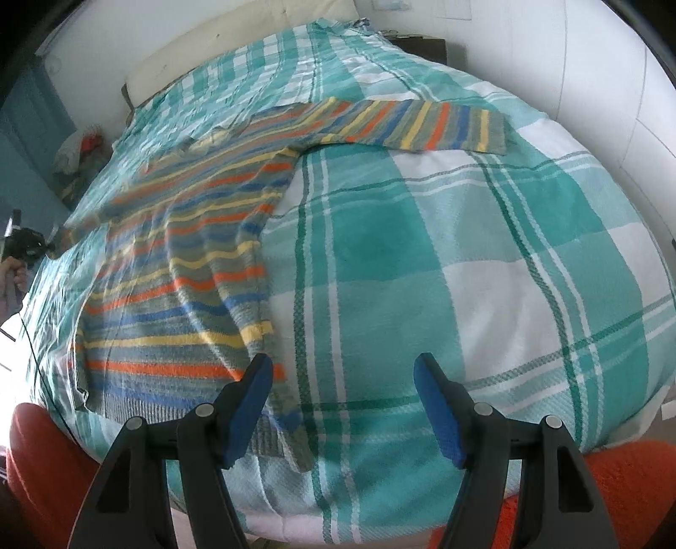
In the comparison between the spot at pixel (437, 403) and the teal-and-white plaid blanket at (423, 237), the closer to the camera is the spot at pixel (437, 403).
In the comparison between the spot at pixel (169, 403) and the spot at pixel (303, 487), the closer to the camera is the spot at pixel (303, 487).
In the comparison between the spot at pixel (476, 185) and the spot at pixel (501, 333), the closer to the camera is the spot at pixel (501, 333).
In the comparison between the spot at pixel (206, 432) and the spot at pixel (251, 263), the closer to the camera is the spot at pixel (206, 432).
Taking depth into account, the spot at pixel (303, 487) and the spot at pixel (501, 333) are 156mm apart.
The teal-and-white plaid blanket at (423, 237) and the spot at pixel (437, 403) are 128mm apart.
